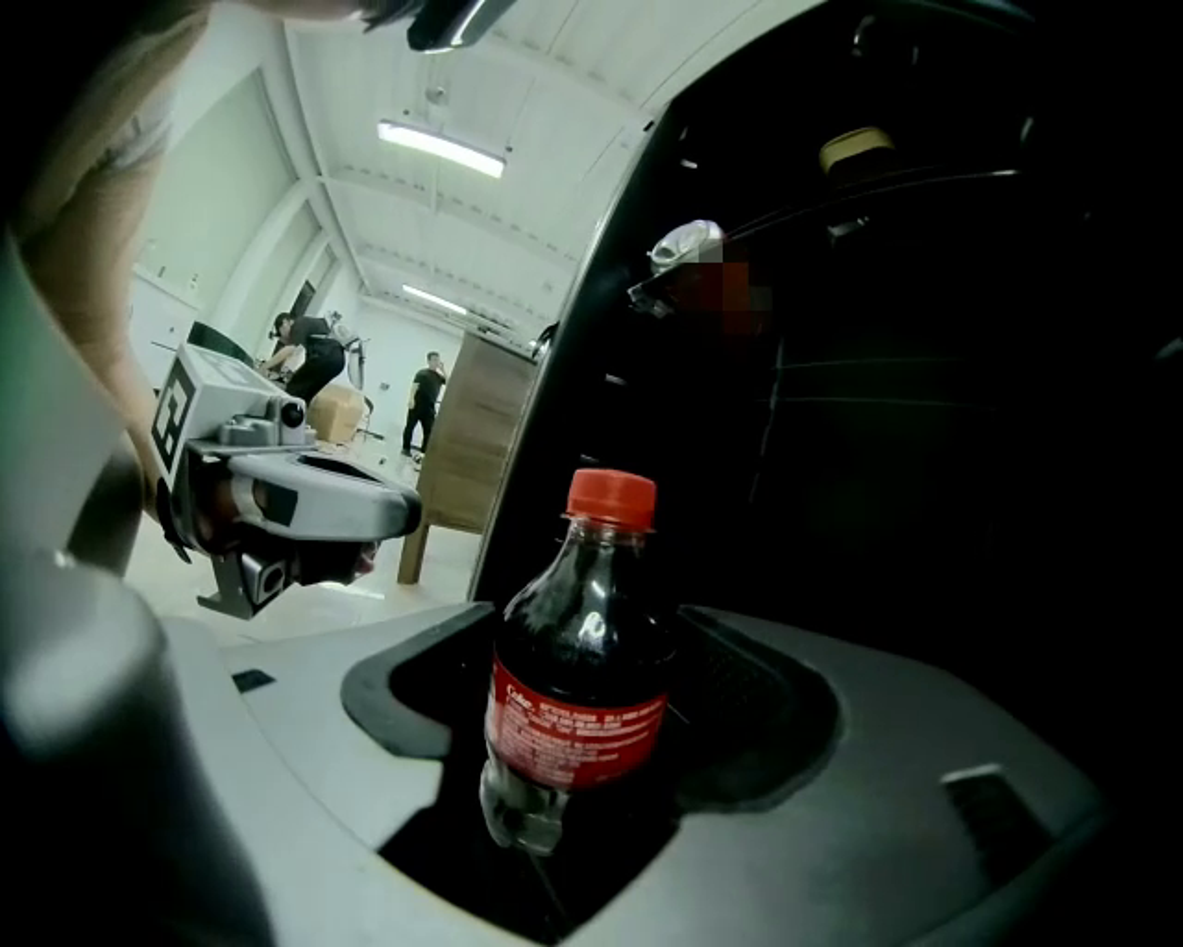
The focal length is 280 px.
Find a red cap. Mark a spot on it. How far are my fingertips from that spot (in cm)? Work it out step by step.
Where the fingertips would meet: pixel (568, 600), depth ≈ 10.7 cm
Red cap: pixel (618, 498), depth ≈ 9.9 cm
Ahead = object depth − fingertip depth = 9.9 − 10.7 = -0.8 cm
Right of the fingertips ≈ 1.8 cm
Down from the fingertips ≈ -4.2 cm
Straight-line distance = √(ahead² + right² + down²) = √((-0.8)² + 1.8² + (-4.2)²) = 4.6 cm
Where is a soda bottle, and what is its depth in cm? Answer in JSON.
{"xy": [581, 651], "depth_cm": 8.3}
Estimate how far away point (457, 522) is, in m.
0.781
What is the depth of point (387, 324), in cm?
501.0
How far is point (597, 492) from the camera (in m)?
0.101
